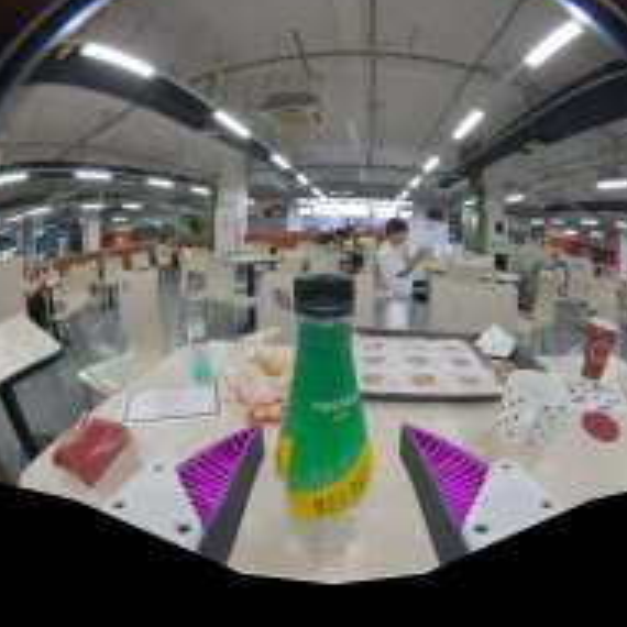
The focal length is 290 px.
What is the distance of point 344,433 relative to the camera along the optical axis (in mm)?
136

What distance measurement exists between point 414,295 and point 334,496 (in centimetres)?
257.7

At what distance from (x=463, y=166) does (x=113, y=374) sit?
719.5 cm

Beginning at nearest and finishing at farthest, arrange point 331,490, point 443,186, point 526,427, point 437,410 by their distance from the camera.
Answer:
point 331,490 < point 526,427 < point 437,410 < point 443,186

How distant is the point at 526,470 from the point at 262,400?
0.358 meters

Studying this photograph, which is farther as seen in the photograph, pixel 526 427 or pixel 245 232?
pixel 245 232

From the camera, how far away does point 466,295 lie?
0.775 metres

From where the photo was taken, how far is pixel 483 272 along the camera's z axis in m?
1.618

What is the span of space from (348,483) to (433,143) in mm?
6678

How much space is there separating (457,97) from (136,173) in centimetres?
645.9

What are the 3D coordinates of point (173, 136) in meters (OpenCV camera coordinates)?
(-2.828, -3.465, 4.338)

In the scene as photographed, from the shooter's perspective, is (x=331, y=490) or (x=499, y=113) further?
(x=499, y=113)

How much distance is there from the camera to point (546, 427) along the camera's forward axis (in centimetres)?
22.8

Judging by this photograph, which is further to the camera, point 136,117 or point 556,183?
point 556,183

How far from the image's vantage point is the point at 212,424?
0.345m

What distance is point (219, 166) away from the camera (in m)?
6.182

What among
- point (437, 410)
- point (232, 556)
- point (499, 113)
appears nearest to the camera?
point (232, 556)

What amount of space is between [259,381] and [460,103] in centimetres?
506.4

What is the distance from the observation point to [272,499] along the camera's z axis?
230 mm

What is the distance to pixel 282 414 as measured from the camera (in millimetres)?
367

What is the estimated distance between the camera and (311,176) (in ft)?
23.427

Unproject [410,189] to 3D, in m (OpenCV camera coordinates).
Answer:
(2.547, -3.347, 6.918)

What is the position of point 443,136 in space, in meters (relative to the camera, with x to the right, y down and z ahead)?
(2.552, -3.627, 4.583)
